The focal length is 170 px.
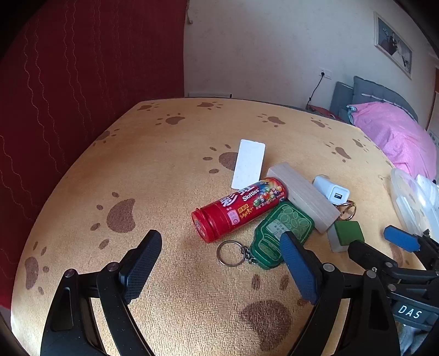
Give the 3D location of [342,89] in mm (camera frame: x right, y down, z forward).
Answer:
(1270, -994, 1186)

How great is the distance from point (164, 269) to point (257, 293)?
7.7 cm

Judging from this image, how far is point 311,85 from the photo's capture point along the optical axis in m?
1.28

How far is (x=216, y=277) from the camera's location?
0.396 feet

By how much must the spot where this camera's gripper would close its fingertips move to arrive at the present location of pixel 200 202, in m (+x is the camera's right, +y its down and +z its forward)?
(-0.020, -0.017, 0.044)

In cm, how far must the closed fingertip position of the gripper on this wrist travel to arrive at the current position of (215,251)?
2.3

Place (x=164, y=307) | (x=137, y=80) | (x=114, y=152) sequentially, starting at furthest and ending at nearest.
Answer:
(x=137, y=80), (x=114, y=152), (x=164, y=307)

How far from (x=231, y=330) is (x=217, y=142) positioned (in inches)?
9.53

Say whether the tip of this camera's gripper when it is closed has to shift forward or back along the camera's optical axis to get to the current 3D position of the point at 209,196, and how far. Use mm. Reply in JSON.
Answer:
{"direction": "forward", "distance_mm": 50}

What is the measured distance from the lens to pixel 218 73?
4.226ft

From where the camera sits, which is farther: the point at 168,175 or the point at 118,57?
the point at 118,57

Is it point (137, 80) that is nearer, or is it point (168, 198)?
point (168, 198)

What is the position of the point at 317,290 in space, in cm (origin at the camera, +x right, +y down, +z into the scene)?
(4.4, 4.7, 5.6)

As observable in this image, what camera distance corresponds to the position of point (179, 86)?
113.9 cm

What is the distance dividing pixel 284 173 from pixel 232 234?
84 mm

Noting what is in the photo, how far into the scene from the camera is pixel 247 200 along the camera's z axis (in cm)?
14.2

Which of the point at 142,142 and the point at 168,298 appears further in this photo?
the point at 142,142

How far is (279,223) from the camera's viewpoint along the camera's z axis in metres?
0.14

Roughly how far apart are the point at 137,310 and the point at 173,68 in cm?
121.9

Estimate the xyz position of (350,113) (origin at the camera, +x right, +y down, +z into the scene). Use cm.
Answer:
(125.2, -69.2, 114.5)

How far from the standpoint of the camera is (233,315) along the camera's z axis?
0.322 feet

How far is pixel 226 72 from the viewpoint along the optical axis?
1.28 metres

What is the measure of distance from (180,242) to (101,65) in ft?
1.35

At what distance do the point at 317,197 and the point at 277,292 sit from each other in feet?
0.33

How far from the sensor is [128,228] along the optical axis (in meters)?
0.14

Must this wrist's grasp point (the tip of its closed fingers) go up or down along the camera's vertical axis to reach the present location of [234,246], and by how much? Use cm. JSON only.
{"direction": "down", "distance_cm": 1.9}

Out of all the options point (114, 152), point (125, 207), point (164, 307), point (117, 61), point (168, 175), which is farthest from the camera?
point (117, 61)
